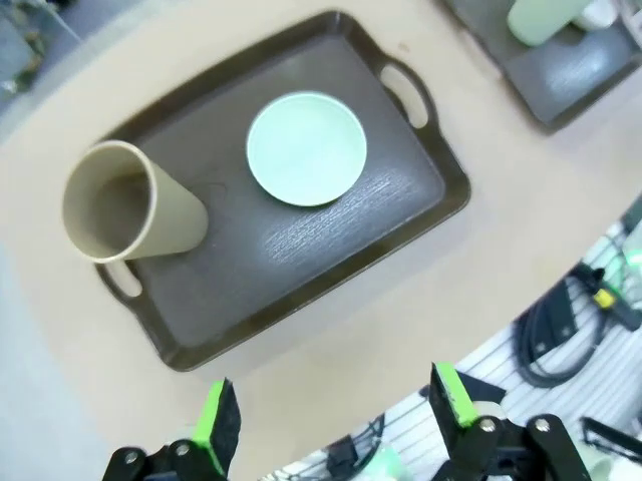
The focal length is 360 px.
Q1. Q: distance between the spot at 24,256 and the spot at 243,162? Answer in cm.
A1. ~33.4 cm

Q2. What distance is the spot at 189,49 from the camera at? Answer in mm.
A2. ~396 mm

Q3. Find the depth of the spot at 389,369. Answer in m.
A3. ~0.390 m

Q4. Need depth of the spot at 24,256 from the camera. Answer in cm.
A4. ~37.9 cm

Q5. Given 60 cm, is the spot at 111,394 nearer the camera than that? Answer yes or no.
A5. yes

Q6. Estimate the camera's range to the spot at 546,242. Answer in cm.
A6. ~40.1 cm

